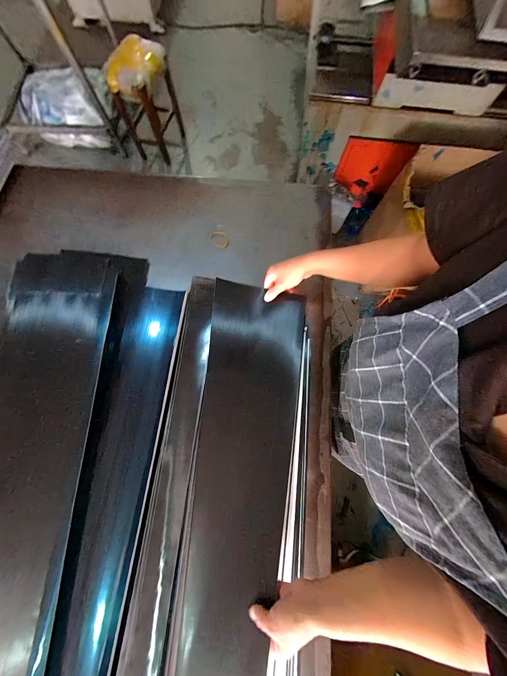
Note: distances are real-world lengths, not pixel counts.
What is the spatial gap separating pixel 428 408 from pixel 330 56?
1929 mm

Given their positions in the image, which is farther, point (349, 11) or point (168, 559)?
point (349, 11)

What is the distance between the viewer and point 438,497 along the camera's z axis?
0.600ft

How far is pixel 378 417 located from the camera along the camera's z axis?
251 mm

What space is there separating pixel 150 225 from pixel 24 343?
448mm

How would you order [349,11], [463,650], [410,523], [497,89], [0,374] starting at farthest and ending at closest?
[349,11]
[497,89]
[0,374]
[463,650]
[410,523]

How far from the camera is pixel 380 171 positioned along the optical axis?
1.30 meters

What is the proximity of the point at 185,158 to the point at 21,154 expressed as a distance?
1.10 metres

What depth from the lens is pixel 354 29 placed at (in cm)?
117.0

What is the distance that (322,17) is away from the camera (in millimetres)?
1503

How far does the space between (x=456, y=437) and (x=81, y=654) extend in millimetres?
864

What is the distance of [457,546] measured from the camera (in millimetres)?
168

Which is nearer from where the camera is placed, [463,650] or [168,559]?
[463,650]

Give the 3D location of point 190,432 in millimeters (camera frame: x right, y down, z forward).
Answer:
(-167, 248, 581)

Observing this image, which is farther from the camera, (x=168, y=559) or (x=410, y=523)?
(x=168, y=559)

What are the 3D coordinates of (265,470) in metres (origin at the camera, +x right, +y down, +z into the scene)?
(0.030, 0.328, 0.548)

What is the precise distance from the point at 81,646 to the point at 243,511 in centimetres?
45.9

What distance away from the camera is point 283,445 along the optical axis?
57.7 cm

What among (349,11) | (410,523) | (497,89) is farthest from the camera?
(349,11)

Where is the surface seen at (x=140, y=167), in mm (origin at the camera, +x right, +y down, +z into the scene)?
(-850, -1285, 1663)

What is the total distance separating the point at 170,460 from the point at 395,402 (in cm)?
51.3

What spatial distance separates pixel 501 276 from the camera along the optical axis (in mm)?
158

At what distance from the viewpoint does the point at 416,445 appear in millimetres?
203
